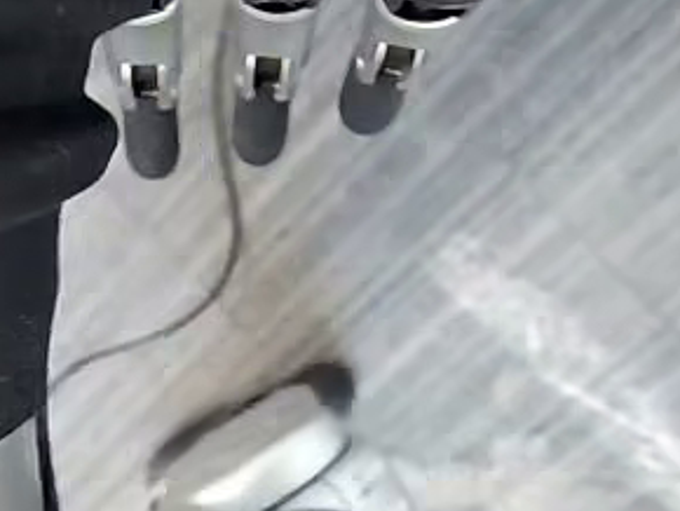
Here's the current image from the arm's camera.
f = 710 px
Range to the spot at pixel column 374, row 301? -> Approximately 0.591 metres.
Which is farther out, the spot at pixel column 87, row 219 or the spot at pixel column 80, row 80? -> The spot at pixel column 87, row 219.
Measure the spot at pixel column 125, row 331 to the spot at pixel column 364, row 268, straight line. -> Approximately 0.209 metres.
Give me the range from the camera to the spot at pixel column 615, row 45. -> Approximately 0.573 metres.
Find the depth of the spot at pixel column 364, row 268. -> Approximately 0.588 metres.
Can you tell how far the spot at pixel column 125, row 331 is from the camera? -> Approximately 0.593 metres.
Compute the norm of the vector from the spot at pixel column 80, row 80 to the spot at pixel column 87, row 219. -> Approximately 0.558 metres.
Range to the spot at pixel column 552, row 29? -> Approximately 0.571 metres.
